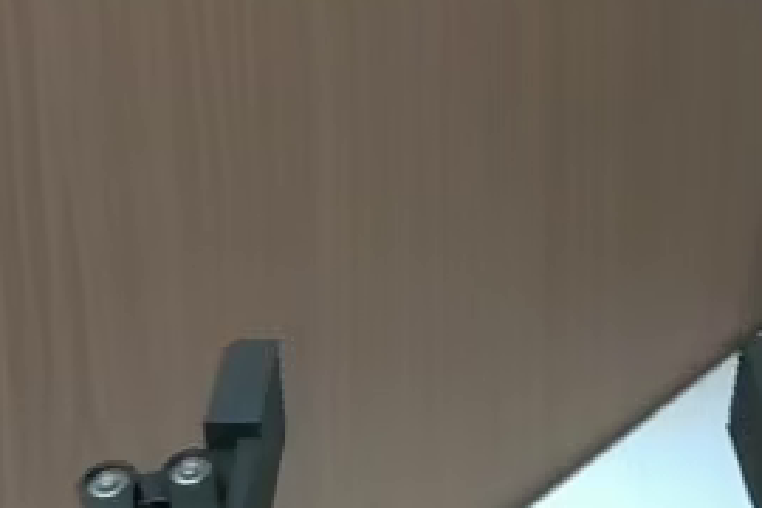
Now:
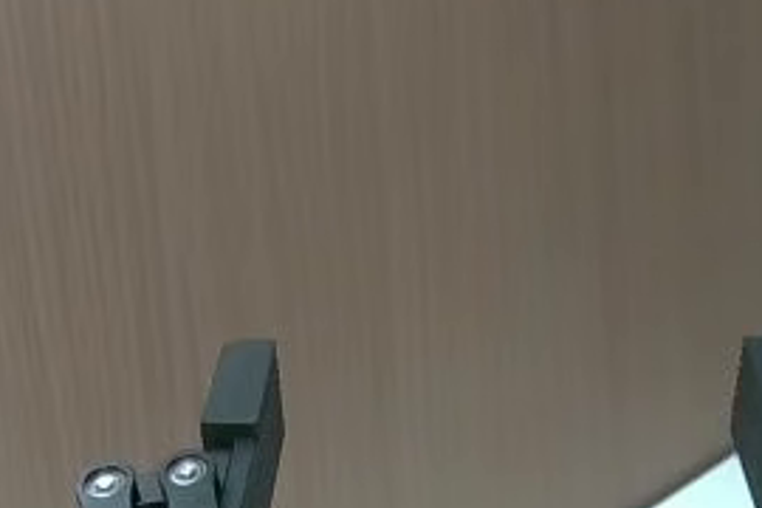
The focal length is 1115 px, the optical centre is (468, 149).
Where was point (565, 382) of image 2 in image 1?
[499, 338]
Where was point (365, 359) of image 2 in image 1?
[283, 315]
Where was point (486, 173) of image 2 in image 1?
[425, 96]
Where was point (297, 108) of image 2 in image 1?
[212, 5]
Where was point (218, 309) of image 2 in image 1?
[109, 254]
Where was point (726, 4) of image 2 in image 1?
out of view
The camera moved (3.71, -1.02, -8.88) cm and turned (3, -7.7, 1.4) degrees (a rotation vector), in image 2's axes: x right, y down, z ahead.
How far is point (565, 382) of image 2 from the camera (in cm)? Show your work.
Same point in image 1: (499, 338)
Lens distortion: small
With the camera's turn undone = (499, 338) rotated by (-3, 7.7, -1.4) degrees = (657, 399)
Parallax in x = 657 - 565 = 92 px
Pixels from centre = 657 - 468 = 189 px
Depth = (focal length * move right - pixels from centre * move ahead) / parallax = (1115 * 3.71 - 189 * (-8.88)) / 92 = (4136.65 - (-1678.32)) / 92 = 5814.97 / 92 = 63.2 cm
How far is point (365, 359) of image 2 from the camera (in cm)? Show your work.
Same point in image 1: (283, 315)
Lens distortion: small
With the camera's turn undone = (283, 315) rotated by (-3, 7.7, -1.4) degrees = (438, 375)
Parallax in x = 438 - 365 = 73 px
Pixels from centre = 438 - 468 = -30 px
Depth = (focal length * move right - pixels from centre * move ahead) / parallax = (1115 * 3.71 - (-30) * (-8.88)) / 73 = (4136.65 - 266.4) / 73 = 3870.25 / 73 = 53.0 cm
